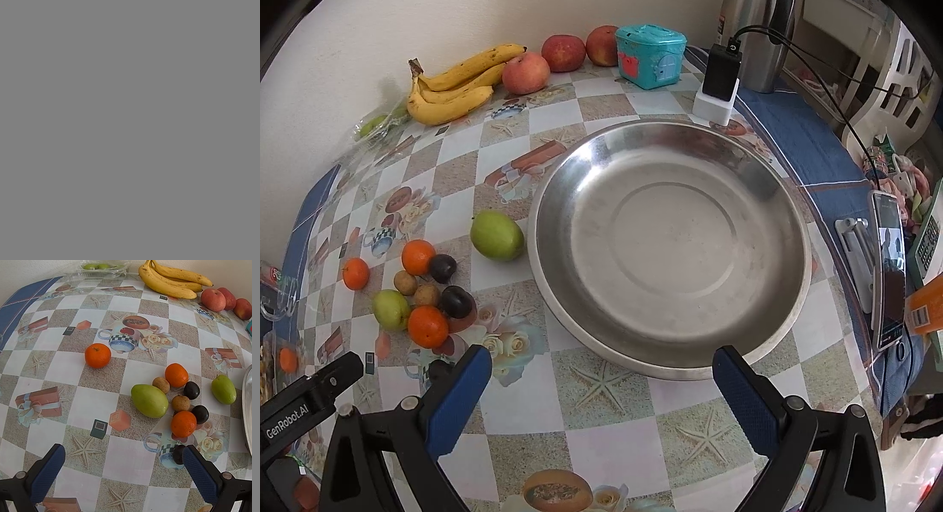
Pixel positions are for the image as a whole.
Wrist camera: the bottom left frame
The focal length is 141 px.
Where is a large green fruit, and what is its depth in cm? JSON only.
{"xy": [149, 401], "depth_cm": 16.6}
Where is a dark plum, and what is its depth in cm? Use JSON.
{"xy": [178, 456], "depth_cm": 16.7}
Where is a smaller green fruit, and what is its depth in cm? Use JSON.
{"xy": [224, 389], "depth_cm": 17.3}
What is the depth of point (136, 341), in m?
0.230
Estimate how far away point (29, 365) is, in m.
0.221
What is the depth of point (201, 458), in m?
0.081
